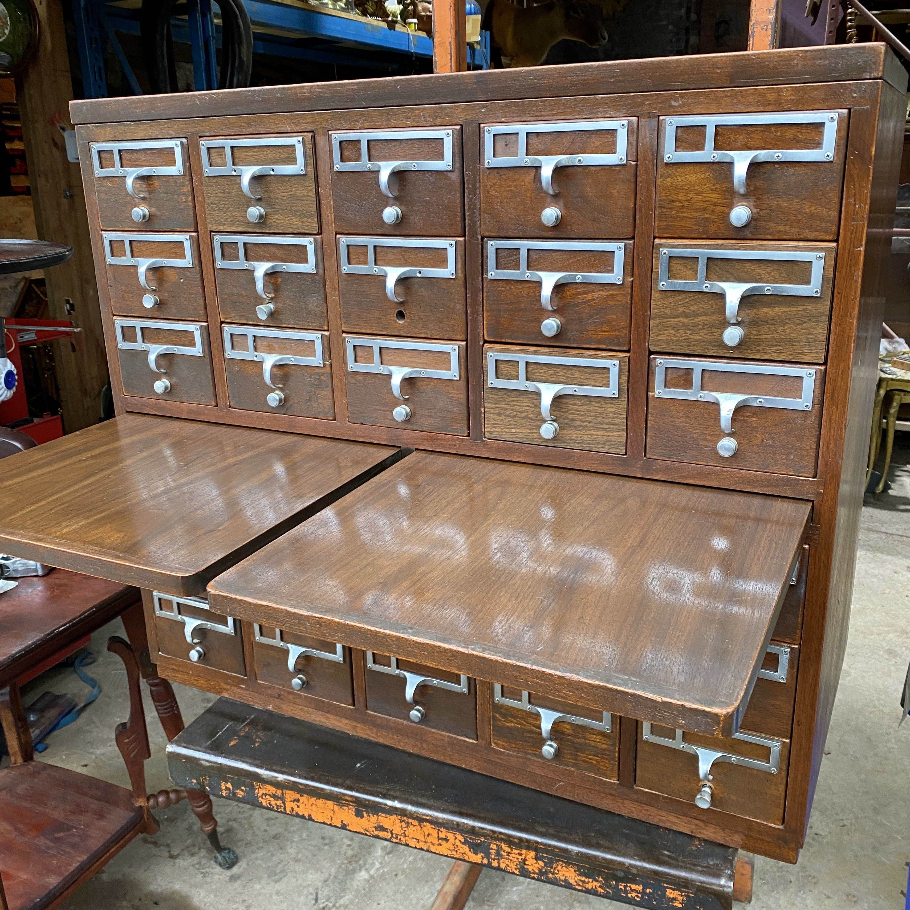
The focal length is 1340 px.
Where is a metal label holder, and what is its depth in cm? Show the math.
Pixel: (756, 155)
Edge pixels: (663, 144), (836, 137)
Size in pixels = √((836 − 663)² + (144 − 137)²) = 173 px
Actual size ≈ 12.0 cm
Depth = focal length × actual size / size in pixels = 1340 × 12.0 / 173 = 92.9 cm
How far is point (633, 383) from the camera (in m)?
1.025
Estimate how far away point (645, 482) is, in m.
1.045
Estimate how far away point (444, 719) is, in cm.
112.7
